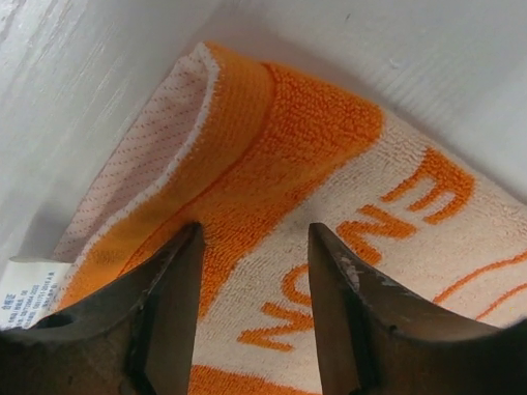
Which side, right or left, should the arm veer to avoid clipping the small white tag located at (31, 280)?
right
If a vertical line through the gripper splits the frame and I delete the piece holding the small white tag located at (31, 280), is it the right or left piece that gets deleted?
left
